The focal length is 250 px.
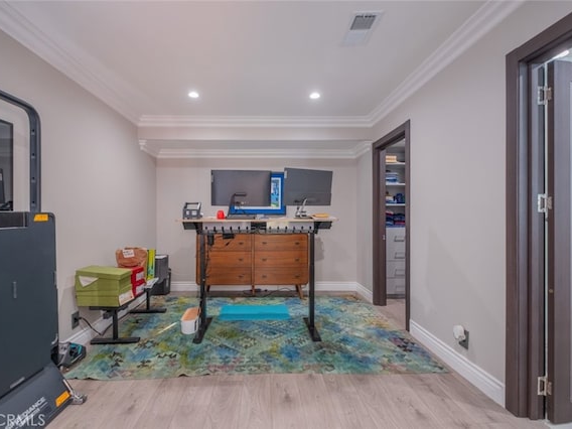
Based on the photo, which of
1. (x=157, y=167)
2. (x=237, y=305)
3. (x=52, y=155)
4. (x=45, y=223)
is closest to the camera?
(x=45, y=223)

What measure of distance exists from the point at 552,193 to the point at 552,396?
1230 mm

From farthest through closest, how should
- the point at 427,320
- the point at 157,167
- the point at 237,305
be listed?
1. the point at 157,167
2. the point at 237,305
3. the point at 427,320

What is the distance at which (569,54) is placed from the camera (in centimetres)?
165

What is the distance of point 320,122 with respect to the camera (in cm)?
348

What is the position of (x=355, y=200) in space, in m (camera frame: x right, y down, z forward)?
(1.19, -0.23, 4.28)

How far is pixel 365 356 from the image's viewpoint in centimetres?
227

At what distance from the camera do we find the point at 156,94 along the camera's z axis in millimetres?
2736

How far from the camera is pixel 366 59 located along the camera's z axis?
7.24 feet

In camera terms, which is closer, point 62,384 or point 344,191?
point 62,384

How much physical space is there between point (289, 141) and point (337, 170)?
113cm

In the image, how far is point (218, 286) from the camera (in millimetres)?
4104

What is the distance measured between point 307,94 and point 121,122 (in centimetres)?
230

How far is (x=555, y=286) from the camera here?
5.10 ft

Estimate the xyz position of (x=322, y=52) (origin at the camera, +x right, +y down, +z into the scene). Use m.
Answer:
(0.30, -1.36, 2.08)

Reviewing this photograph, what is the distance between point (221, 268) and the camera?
3.68m

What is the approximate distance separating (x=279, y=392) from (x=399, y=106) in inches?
121

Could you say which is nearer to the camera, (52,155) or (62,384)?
(62,384)

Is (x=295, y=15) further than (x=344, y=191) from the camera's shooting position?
No

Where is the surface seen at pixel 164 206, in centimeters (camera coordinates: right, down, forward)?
(-206, -13, 405)

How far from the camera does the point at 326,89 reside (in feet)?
8.80

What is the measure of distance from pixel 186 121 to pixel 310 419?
11.5ft

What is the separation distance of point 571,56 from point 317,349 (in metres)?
2.84
